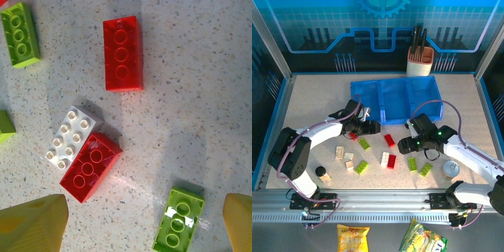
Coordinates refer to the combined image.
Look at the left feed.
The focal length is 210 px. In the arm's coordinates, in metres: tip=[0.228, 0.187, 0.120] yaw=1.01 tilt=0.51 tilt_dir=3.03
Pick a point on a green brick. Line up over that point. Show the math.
Green brick: pixel (178, 219)
Spot straight below the gripper: (171, 163)
Offset right in the picture ≈ 0.008 m
Offset up in the picture ≈ -0.049 m
Picture right, in the arm's axes = (cos(yaw), sin(yaw)) = (cos(1.01), sin(1.01)) = (0.532, 0.847)
Picture up, in the arm's axes = (-sin(yaw), cos(yaw)) = (-0.847, 0.532)
Move = offset right × picture right + offset up × picture up = 0.008 × (0.532, 0.847) + (-0.049) × (-0.847, 0.532) = (0.046, -0.019) m
Target = tip + move = (0.228, 0.187) + (0.046, -0.019) = (0.274, 0.168) m
Distance to move = √(0.046² + (-0.019)²) = 0.050 m
Lined up before the move (within 0.02 m)? 0.050 ≥ 0.02, so no
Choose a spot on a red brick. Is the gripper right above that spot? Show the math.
Red brick: pixel (123, 54)
Spot straight below the gripper: (171, 163)
Offset right in the picture ≈ -0.040 m
Offset up in the picture ≈ 0.101 m
Picture right, in the arm's axes = (cos(yaw), sin(yaw)) = (cos(1.01), sin(1.01)) = (0.532, 0.847)
Picture up, in the arm's axes = (-sin(yaw), cos(yaw)) = (-0.847, 0.532)
Move = offset right × picture right + offset up × picture up = -0.040 × (0.532, 0.847) + 0.101 × (-0.847, 0.532) = (-0.107, 0.020) m
Target = tip + move = (0.228, 0.187) + (-0.107, 0.020) = (0.121, 0.207) m
Distance to move = √((-0.107)² + 0.020²) = 0.109 m
Lined up (within 0.02 m)? 0.109 ≥ 0.02, so no
